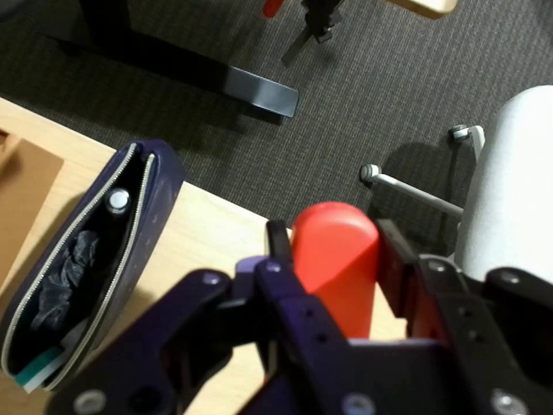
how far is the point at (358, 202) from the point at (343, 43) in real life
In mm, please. 478 millimeters
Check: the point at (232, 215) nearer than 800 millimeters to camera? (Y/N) Y
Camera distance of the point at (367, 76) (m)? 1.300 meters
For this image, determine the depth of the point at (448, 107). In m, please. 1.378 meters
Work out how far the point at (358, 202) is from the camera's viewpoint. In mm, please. 1278 millimeters
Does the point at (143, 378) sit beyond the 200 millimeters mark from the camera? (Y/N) N
